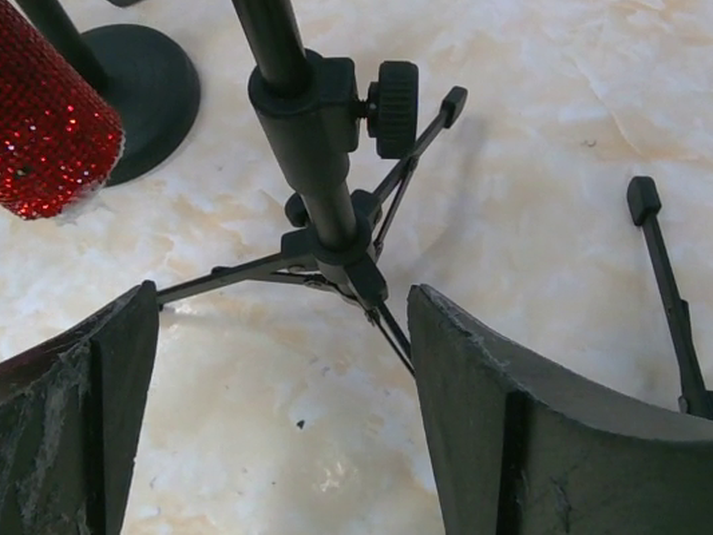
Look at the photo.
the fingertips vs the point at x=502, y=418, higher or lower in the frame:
Higher
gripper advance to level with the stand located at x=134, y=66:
20.5 cm
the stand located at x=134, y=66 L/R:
Left
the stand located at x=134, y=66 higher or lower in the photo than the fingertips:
Higher
